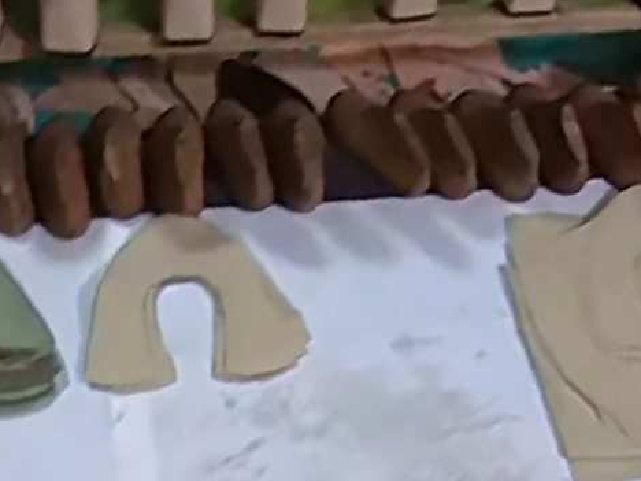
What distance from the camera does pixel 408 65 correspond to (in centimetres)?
124.6

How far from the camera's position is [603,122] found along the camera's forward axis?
2.969 ft

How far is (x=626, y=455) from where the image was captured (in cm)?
72.2

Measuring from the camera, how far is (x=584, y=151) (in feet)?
2.921

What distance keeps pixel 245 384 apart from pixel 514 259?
26.3cm

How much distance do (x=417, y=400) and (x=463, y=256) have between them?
0.157 meters

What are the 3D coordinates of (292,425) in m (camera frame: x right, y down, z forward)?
(-0.022, 0.142, 0.720)

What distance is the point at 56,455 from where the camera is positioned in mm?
678

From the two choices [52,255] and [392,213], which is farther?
[392,213]

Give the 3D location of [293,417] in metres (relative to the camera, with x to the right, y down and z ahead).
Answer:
(-0.021, 0.137, 0.724)

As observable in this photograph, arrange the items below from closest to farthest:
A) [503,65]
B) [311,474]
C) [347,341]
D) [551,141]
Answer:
[311,474] < [347,341] < [551,141] < [503,65]

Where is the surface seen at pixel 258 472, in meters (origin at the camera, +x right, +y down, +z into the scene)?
(-0.047, 0.172, 0.690)

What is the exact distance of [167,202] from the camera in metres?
0.859

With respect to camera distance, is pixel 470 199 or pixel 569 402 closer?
pixel 569 402

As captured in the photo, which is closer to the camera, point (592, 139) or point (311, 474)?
point (311, 474)

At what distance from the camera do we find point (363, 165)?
903mm

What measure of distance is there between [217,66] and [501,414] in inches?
24.16

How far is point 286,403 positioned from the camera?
73.1cm

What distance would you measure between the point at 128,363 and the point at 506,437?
0.973 ft

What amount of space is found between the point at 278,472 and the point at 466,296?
230mm

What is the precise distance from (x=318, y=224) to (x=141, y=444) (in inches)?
10.78

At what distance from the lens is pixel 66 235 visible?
81.4 centimetres

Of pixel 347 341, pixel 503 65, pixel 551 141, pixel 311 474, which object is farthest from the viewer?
pixel 503 65
